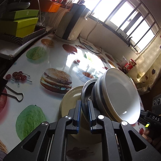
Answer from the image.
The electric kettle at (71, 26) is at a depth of 27.1 centimetres.
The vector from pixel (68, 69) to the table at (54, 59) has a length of 6.5 centimetres.
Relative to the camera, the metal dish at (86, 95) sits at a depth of 12.9 centimetres.
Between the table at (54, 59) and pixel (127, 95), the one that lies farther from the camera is the table at (54, 59).
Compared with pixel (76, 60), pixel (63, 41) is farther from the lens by 6.0 centimetres.
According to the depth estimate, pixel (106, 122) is 6.4 centimetres from the camera.
